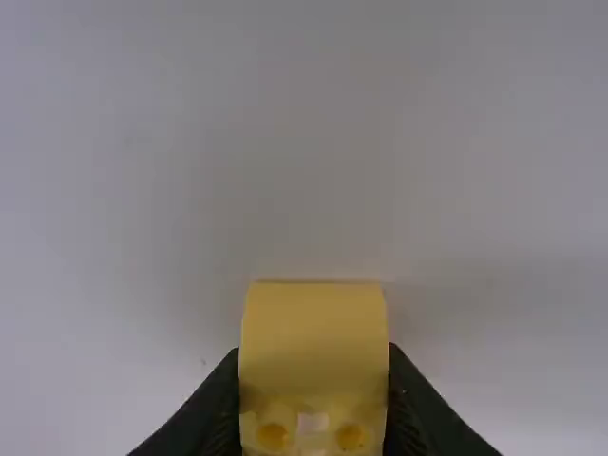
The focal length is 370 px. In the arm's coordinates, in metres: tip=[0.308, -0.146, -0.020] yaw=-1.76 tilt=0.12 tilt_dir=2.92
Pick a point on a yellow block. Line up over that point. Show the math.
Yellow block: at (313, 329)
Where the gripper would land: (314, 366)
Offset right in the image: about 0.000 m
Offset up in the image: about 0.018 m
Image right, in the arm's axes = (cos(yaw), sin(yaw)) = (cos(-1.76), sin(-1.76)) = (-0.188, -0.982)
Image up, in the arm's axes = (-sin(yaw), cos(yaw)) = (0.982, -0.188)
Move = offset right * image right + offset up * image up = 0.000 * (-0.188, -0.982) + 0.018 * (0.982, -0.188) = (0.018, -0.003) m
New position = tip + move = (0.308, -0.146) + (0.018, -0.003) = (0.326, -0.149) m
Distance to move = sqrt(0.018^2 + (-0.003)^2) = 0.018 m
Already lined up (within 0.02 m)? 0.018 < 0.02, so yes
